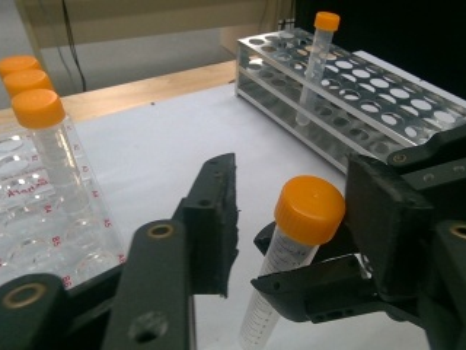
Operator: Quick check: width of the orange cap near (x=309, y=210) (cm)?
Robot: My estimate is 1.9 centimeters.
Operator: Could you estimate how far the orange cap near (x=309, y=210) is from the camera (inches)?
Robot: 3.7 inches.
